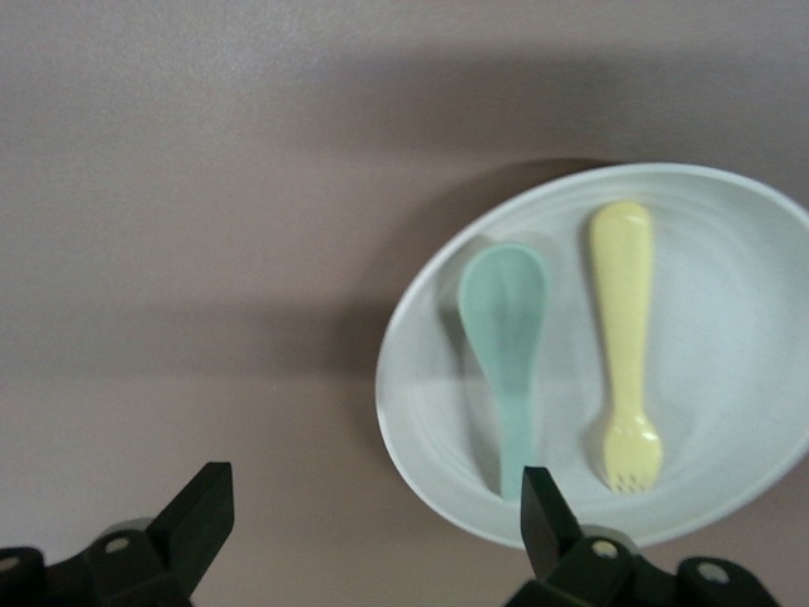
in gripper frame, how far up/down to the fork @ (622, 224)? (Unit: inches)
up 3.7 in
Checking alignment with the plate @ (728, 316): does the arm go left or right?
right
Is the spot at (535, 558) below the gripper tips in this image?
yes
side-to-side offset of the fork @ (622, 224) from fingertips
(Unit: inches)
right 3.8 in
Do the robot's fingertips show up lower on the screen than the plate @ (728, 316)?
yes
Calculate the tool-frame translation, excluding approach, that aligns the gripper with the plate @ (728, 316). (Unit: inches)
right 6.1 in, then up 2.1 in
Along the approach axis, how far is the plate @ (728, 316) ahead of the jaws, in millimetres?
59 mm
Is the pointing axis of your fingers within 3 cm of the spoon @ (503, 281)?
no
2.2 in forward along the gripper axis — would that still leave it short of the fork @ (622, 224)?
no
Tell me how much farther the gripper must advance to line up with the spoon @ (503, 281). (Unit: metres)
0.044 m
